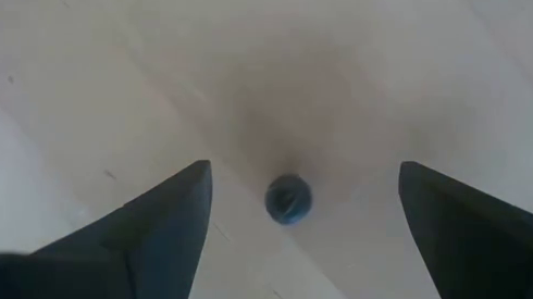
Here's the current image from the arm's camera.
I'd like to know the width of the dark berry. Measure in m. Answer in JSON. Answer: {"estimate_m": 0.015}
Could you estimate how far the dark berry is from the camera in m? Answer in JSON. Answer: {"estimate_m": 0.111}
